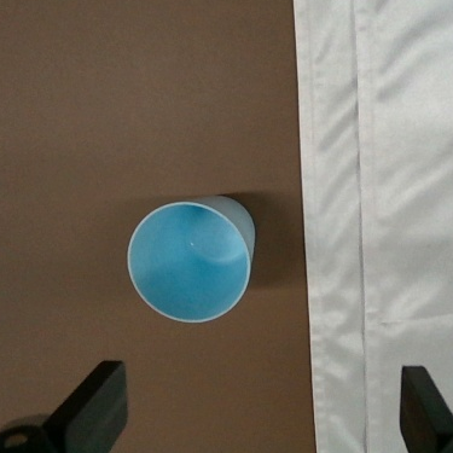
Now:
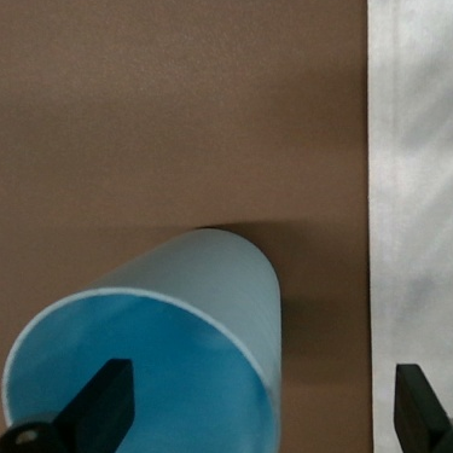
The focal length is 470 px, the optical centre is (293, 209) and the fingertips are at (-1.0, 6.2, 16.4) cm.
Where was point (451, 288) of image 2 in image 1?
[347, 228]
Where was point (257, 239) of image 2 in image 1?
[243, 202]
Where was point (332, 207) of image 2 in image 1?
[283, 183]
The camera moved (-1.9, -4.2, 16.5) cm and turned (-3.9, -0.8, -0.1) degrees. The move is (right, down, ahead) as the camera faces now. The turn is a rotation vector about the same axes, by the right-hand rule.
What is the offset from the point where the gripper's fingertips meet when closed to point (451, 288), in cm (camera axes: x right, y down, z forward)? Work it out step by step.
Match in image 1: (347, 228)
Lens distortion: small
Corrected for the turn = (347, 228) rotated by (3.9, 0.8, 0.1) degrees = (354, 196)
Parallax in x = 354 - 451 = -97 px
Pixels from centre = 354 - 293 = 61 px
Depth = (focal length * move right - pixels from centre * move ahead) / parallax = (470 * (-1.9) - 61 * 16.5) / (-97) = (-893 - 1006.5) / (-97) = -1899.5 / (-97) = 19.6 cm
Right of the camera = (x - centre x) * depth / focal length = (451 - 293) * 19.6 / 470 = 6.6 cm
Down from the camera = (y - centre y) * depth / focal length = (288 - 209) * 19.6 / 470 = 3.3 cm
Offset = (right, down, depth) - fingertips = (6.6, 3.3, 19.6) - (-1.0, 6.2, 16.4) = (7.6, -2.9, 3.2) cm
If I closed now, would that point be between the fingertips? no
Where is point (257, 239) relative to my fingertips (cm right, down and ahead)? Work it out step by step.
Match in image 1: (243, 202)
Lens distortion: small
Corrected for the turn = (243, 202) rotated by (3.9, 0.8, 0.1) degrees = (250, 170)
Parallax in y = 170 - 239 = -69 px
Pixels from centre = 170 - 209 = -39 px
Depth = (focal length * move down - pixels from centre * move ahead) / parallax = (470 * (-4.2) - (-39) * 16.5) / (-69) = (-1974 - (-643.5)) / (-69) = -1330.5 / (-69) = 19.3 cm
Right of the camera = (x - centre x) * depth / focal length = (257 - 293) * 19.3 / 470 = -1.5 cm
Down from the camera = (y - centre y) * depth / focal length = (239 - 209) * 19.3 / 470 = 1.2 cm
Offset = (right, down, depth) - fingertips = (-1.5, 1.2, 19.3) - (-1.0, 6.2, 16.4) = (-0.5, -5.0, 2.9) cm
If I closed now, would that point be between the fingertips? no
